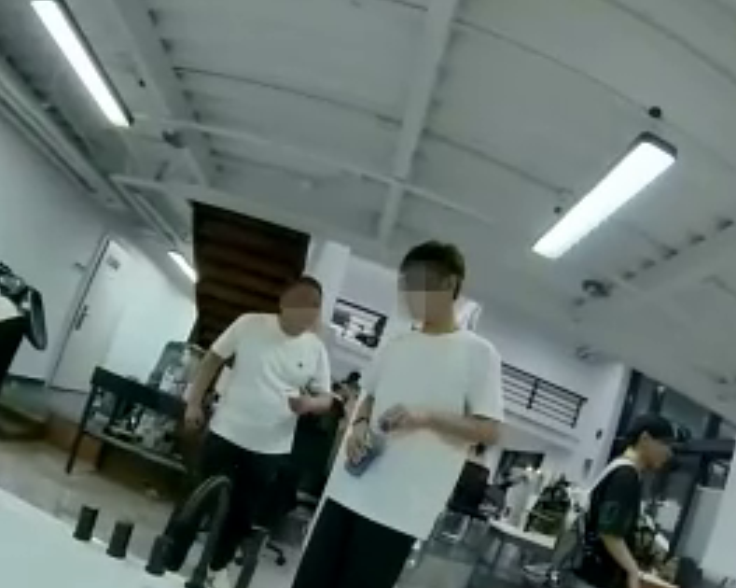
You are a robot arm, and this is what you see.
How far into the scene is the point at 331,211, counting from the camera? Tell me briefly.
Approximately 385 centimeters.

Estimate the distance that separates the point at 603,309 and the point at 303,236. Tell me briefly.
It comes to 300 centimeters.

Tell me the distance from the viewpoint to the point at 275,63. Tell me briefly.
The depth is 256 centimeters.

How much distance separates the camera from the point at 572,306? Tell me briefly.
The point at 572,306 sits about 392 centimeters away.

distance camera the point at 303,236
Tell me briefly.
Around 445 centimeters.

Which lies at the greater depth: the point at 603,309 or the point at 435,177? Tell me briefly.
Probably the point at 603,309.

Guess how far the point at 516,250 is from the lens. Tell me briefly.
Maybe 359 centimeters.

